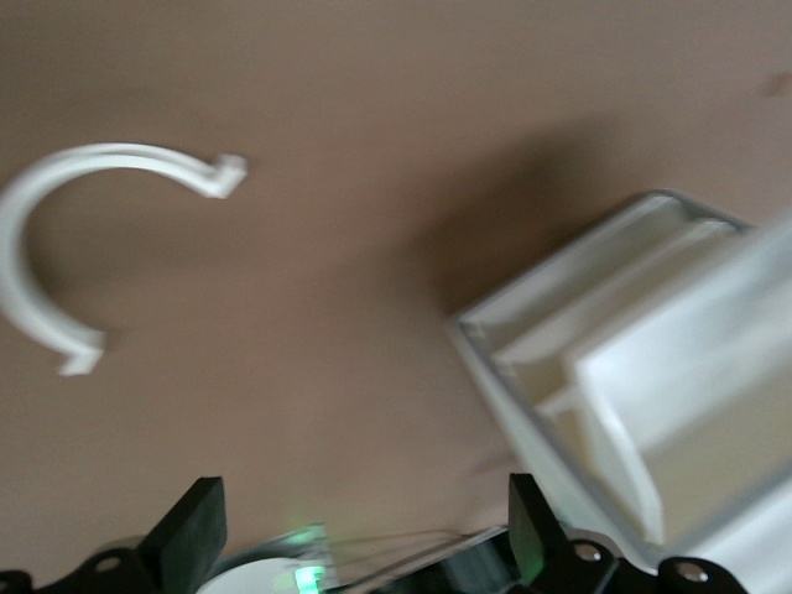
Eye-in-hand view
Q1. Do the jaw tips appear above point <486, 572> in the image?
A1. yes

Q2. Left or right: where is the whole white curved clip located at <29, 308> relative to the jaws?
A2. left

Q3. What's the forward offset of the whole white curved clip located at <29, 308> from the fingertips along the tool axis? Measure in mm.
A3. 156

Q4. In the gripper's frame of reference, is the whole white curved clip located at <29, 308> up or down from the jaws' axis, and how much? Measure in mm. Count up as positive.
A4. 44

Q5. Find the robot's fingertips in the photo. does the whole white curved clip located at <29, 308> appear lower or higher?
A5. higher

